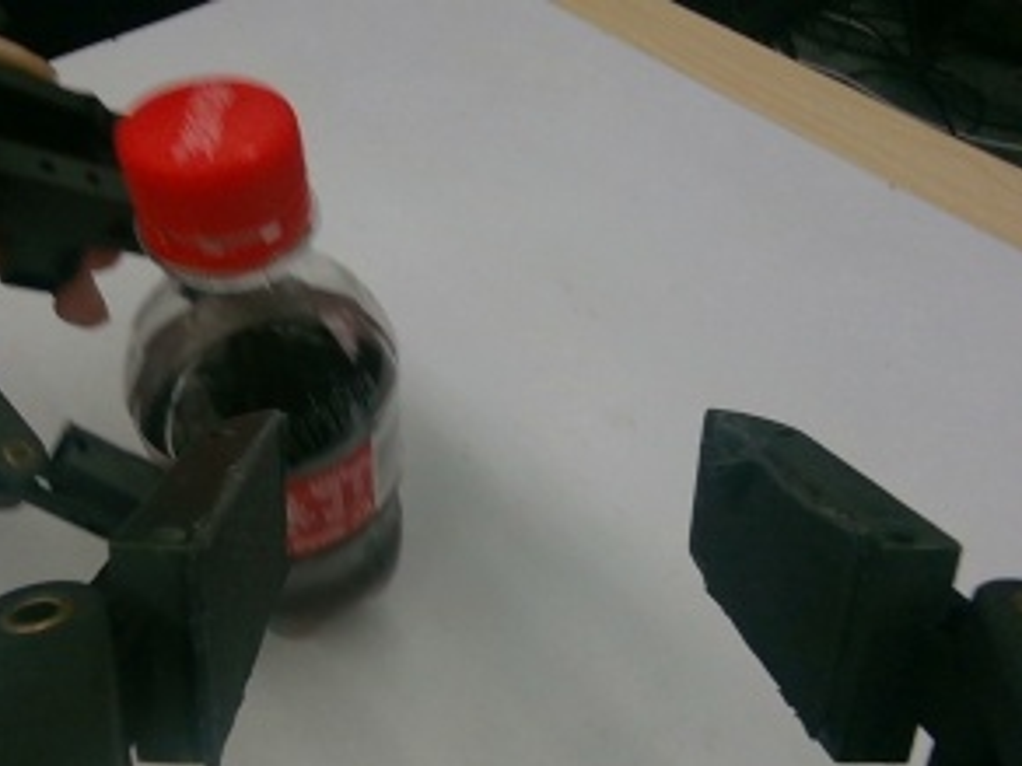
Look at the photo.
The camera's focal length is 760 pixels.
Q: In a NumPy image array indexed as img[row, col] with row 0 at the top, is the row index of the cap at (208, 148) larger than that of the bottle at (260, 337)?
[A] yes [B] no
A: B
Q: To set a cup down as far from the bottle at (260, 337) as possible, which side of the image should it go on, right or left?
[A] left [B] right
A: B
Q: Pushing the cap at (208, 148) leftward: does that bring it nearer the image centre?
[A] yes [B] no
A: B
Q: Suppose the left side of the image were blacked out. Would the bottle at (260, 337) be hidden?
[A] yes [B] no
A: A
